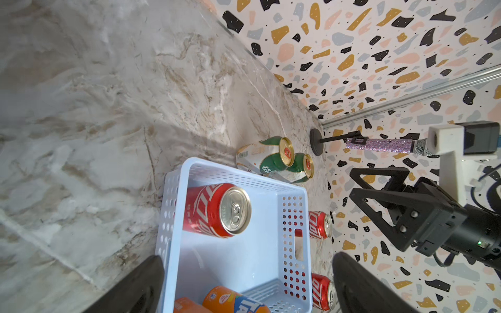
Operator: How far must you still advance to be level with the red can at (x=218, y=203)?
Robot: 3.8 inches.
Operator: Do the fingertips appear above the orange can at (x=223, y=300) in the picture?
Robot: Yes.
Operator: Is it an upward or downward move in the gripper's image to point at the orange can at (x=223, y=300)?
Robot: Down.
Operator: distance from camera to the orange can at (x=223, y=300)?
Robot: 10.3 inches.
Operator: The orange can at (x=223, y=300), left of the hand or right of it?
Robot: Left.
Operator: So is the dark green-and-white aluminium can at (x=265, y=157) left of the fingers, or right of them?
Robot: Right.
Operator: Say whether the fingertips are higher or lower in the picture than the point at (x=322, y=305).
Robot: Higher.
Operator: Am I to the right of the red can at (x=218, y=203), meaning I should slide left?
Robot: Yes.
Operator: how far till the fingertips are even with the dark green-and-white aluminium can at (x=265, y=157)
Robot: 9.2 inches.
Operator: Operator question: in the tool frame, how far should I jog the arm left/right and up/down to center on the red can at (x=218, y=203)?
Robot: Left by 1.3 inches / down by 1.6 inches.
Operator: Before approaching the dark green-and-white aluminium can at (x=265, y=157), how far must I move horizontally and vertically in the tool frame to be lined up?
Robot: Right by 1.3 inches / down by 2.0 inches.
